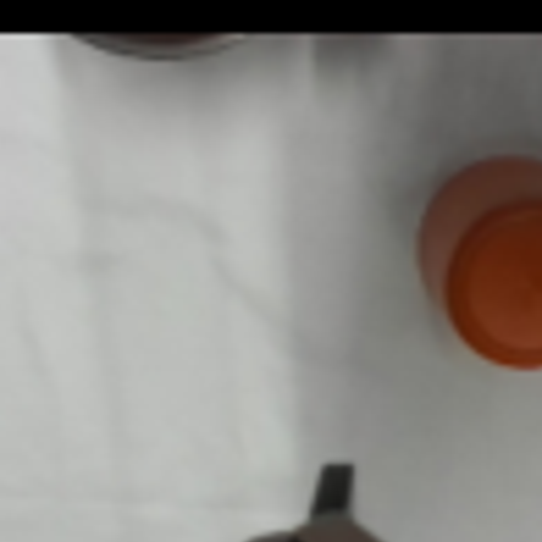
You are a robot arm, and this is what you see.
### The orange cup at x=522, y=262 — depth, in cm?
20.8 centimetres

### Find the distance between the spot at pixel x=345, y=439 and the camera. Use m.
0.322 metres

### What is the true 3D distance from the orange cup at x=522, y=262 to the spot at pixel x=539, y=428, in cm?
12.9 centimetres

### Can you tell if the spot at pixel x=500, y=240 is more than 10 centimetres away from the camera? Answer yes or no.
yes

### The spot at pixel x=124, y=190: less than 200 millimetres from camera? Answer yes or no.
no

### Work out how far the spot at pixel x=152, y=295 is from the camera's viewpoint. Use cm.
33.0 centimetres

